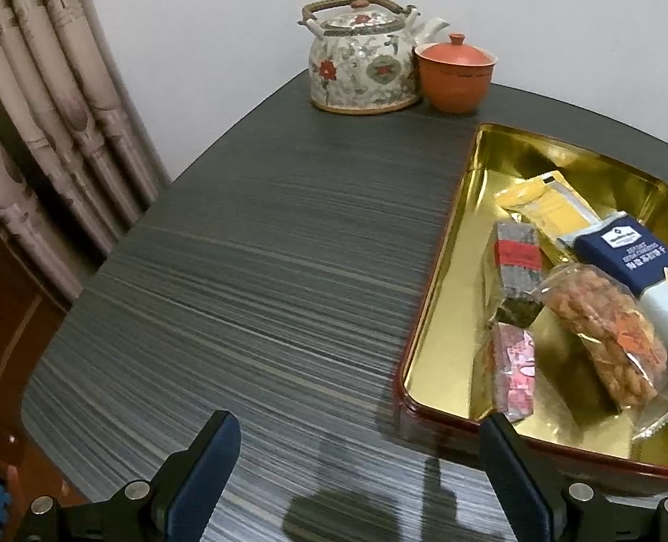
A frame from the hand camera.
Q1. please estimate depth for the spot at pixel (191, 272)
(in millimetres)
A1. 258 millimetres.

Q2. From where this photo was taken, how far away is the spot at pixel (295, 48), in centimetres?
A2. 50.7 centimetres.

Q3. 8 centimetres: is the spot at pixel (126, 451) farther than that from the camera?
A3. Yes.

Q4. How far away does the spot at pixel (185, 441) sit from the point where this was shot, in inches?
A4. 6.9 inches.

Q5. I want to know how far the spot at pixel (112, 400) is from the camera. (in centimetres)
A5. 19.7 centimetres.

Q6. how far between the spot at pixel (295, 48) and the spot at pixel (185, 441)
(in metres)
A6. 0.562 metres.

